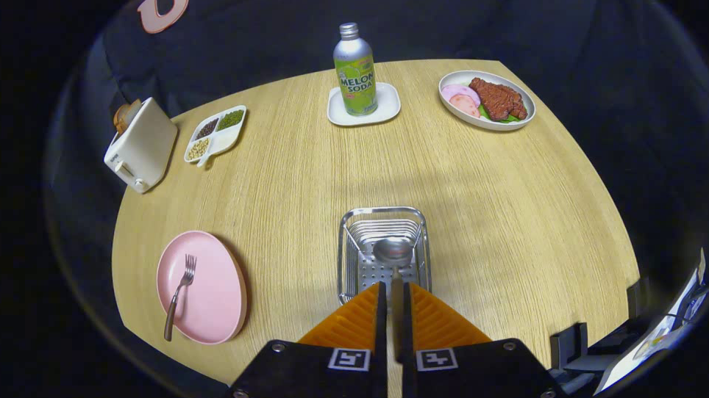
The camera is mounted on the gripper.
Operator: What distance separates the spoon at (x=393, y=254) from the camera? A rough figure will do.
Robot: about 26 cm
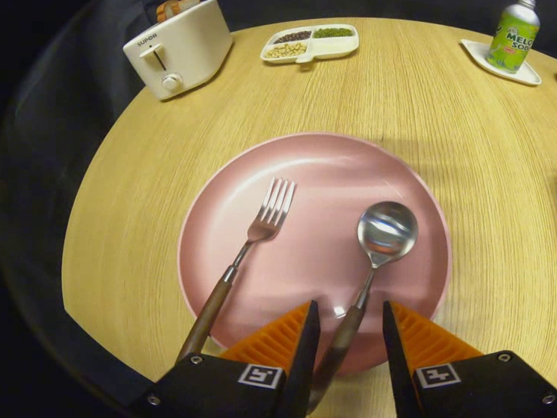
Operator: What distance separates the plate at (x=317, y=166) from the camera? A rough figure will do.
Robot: about 22 cm
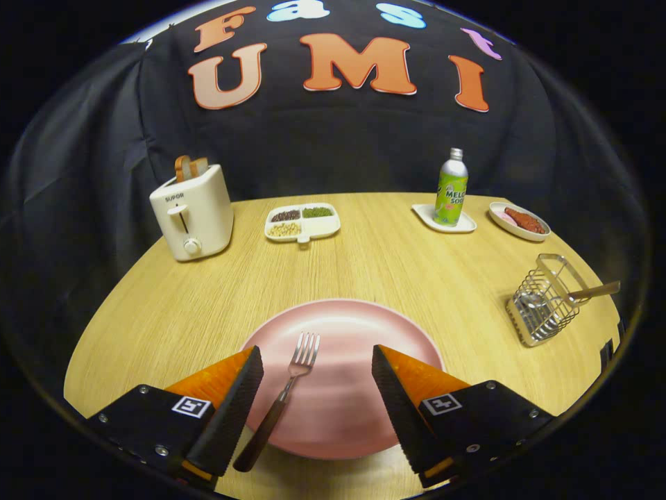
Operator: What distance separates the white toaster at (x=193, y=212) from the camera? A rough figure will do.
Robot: about 34 cm
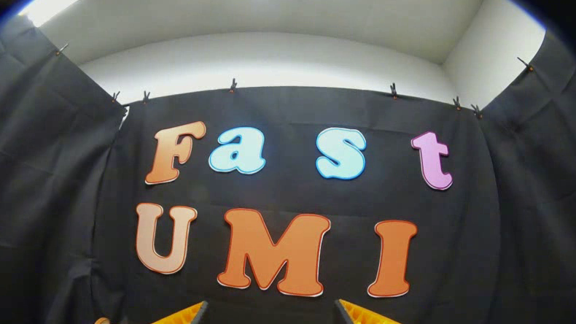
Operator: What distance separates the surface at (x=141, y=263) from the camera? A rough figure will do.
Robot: about 72 cm
